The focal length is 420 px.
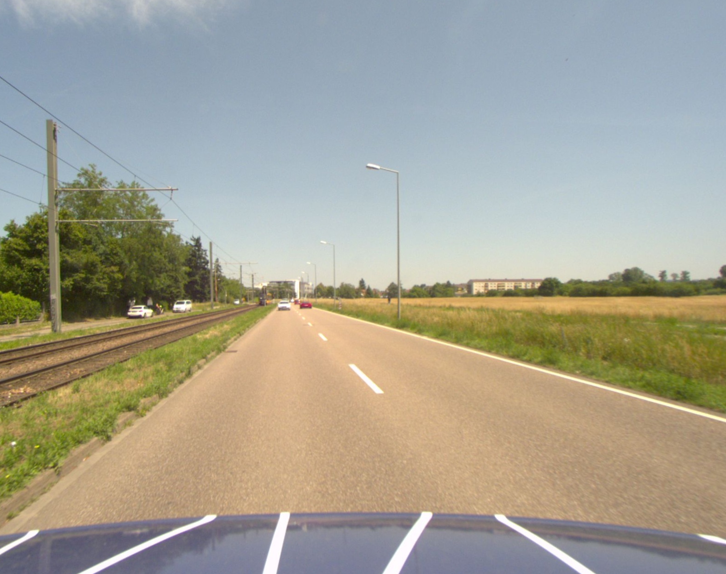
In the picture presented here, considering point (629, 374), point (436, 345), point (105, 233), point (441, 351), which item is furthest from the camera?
point (105, 233)

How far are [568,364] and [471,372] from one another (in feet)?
8.58

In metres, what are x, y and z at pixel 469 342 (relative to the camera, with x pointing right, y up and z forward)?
(3.27, -1.82, 14.42)

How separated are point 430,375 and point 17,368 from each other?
38.2 feet

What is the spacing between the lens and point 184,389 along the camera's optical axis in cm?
745

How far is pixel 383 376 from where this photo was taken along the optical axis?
29.5ft

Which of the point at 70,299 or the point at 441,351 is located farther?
the point at 70,299

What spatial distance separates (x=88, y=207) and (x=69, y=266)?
11.3 meters

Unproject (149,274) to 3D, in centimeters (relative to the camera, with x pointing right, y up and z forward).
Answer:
(-2442, 146, 4424)

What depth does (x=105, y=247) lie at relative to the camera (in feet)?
123

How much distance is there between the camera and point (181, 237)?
186 ft

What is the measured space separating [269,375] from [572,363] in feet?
22.9

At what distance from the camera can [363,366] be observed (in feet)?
33.5

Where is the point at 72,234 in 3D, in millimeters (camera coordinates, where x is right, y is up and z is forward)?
(-24793, 4515, 32042)

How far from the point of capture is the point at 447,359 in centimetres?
1134

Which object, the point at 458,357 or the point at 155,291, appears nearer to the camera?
the point at 458,357

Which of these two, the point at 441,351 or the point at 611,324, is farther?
the point at 611,324

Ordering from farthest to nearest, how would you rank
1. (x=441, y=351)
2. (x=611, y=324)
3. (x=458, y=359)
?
1. (x=611, y=324)
2. (x=441, y=351)
3. (x=458, y=359)

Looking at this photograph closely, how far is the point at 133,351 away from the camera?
1485 centimetres

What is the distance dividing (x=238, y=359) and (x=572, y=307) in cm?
2888

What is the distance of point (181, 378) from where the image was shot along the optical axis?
800cm

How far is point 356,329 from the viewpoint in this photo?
21.2m

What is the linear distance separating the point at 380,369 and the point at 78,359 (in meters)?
10.4
